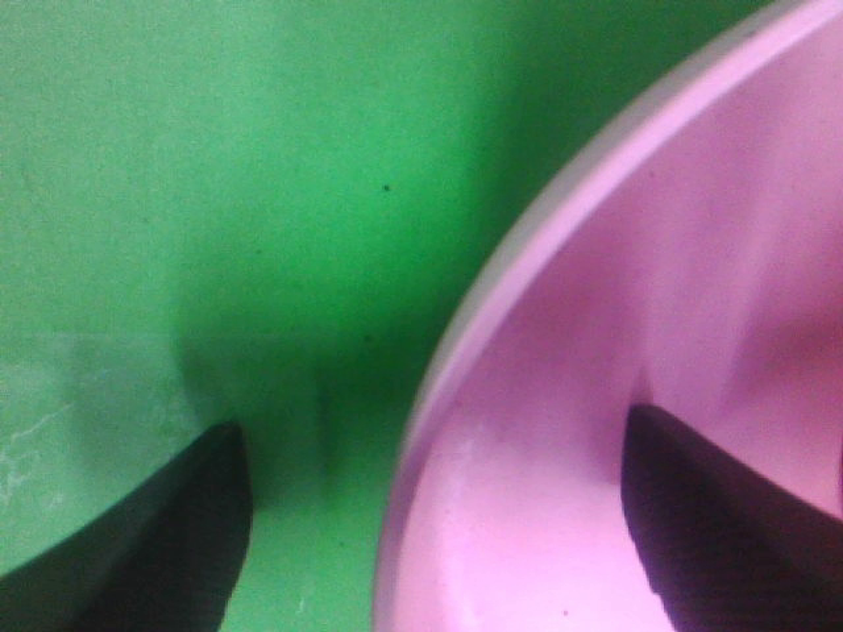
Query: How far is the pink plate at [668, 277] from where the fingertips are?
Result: It's 0.054 metres.
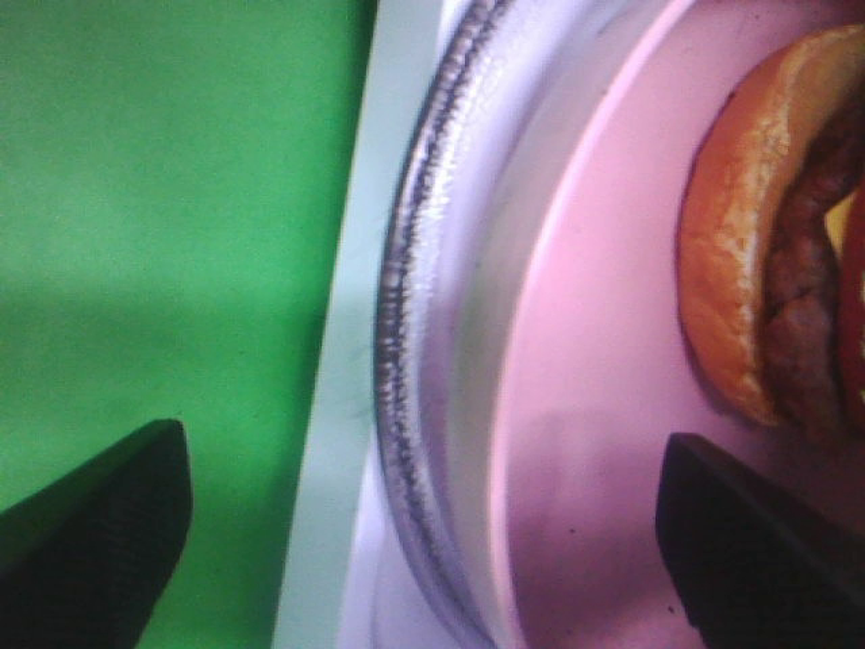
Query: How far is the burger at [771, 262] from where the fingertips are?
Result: It's 0.090 metres.
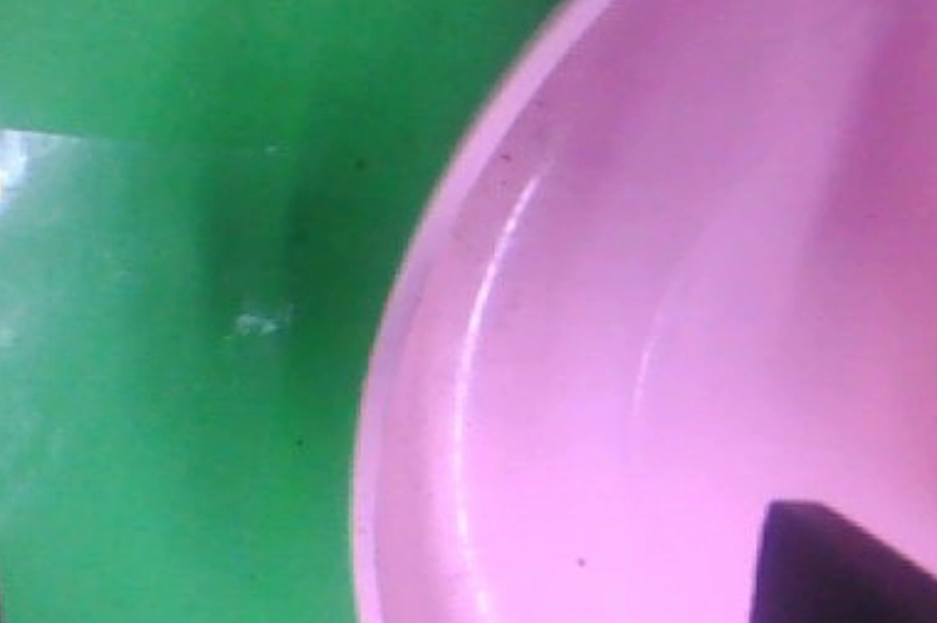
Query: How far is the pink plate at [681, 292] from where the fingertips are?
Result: It's 0.077 metres.
